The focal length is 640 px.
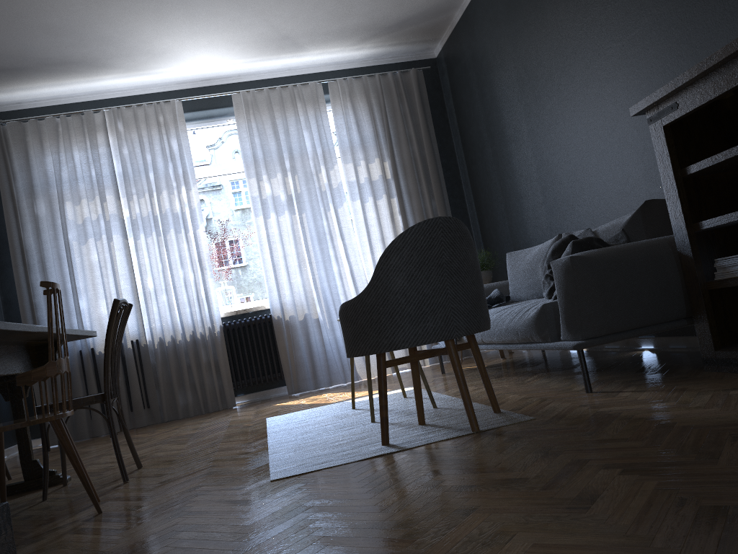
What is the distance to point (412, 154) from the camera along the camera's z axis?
6.04 meters

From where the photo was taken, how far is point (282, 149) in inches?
228

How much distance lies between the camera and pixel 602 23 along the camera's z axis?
3631 millimetres

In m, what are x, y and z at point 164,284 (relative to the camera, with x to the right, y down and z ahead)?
(-1.77, -0.02, 5.55)

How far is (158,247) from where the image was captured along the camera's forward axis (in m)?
5.57

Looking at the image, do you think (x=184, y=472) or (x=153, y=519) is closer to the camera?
(x=153, y=519)

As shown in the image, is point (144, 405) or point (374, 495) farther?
point (144, 405)

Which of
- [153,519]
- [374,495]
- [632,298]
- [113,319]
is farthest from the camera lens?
[113,319]

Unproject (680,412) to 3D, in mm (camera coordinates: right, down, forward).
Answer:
(994, 398, 2037)

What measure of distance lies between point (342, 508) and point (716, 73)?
201cm

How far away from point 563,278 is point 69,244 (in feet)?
14.4

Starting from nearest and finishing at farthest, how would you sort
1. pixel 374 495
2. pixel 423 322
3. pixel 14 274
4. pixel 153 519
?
pixel 374 495
pixel 153 519
pixel 423 322
pixel 14 274

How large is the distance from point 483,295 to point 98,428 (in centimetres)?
406

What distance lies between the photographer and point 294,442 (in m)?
2.96

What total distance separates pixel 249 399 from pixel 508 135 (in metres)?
3.18

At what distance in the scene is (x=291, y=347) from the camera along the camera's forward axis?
564cm

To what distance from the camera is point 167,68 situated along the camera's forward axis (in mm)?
5569

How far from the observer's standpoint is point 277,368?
5.67 metres

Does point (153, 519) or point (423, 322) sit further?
point (423, 322)

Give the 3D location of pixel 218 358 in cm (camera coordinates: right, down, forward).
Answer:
(-131, 61, 553)

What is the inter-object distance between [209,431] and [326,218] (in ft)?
7.77

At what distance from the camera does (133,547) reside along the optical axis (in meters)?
1.74

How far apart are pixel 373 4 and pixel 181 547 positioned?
4627 millimetres
